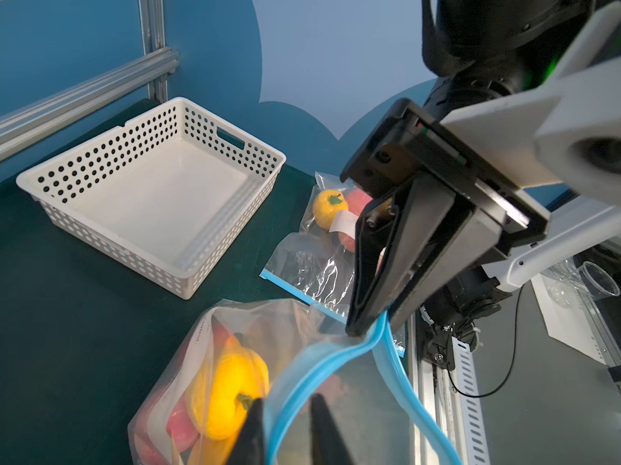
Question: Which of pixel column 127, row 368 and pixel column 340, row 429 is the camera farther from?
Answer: pixel column 340, row 429

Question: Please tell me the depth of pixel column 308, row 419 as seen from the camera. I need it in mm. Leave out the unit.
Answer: 324

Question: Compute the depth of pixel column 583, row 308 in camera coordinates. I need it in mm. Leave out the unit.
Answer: 727

